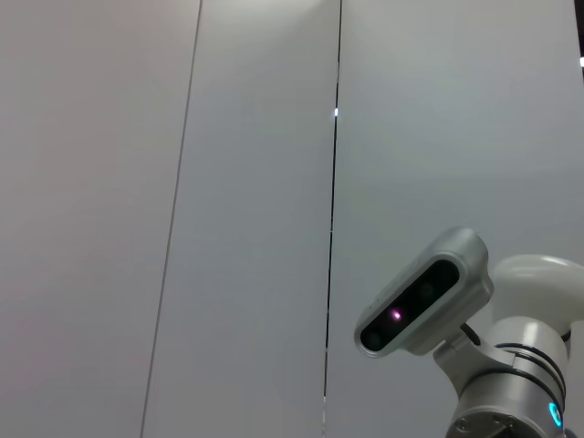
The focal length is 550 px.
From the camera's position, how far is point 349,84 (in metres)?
0.964

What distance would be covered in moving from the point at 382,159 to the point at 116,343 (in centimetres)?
54.7

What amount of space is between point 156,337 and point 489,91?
2.057 feet

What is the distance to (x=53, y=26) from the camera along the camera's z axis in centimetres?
47.3

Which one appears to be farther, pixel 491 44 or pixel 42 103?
pixel 491 44

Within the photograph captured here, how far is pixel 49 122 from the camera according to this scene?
0.462m

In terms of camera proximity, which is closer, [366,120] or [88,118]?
[88,118]

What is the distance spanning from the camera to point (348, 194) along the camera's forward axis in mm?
910

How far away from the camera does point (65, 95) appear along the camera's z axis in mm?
478

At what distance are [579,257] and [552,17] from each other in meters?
0.382

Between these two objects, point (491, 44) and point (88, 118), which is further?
point (491, 44)

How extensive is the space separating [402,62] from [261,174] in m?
0.362

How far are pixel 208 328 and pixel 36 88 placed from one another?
0.306 meters

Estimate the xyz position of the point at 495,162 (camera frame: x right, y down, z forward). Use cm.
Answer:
(31.0, -8.7, 83.1)

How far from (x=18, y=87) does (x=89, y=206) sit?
0.112 m

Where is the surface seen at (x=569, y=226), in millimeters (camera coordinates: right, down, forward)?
(387, 7, 766)

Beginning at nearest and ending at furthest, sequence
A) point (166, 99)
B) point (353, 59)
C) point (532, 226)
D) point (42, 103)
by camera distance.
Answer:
point (42, 103) < point (166, 99) < point (532, 226) < point (353, 59)

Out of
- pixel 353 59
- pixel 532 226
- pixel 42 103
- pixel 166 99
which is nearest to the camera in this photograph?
pixel 42 103

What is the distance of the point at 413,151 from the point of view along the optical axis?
0.885 m

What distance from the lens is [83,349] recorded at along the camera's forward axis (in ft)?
1.555

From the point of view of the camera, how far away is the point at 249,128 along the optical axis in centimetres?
72.7

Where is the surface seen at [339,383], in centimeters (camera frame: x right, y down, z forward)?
(8.2, 24.7, 84.6)

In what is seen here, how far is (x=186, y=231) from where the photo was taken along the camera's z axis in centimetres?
60.3
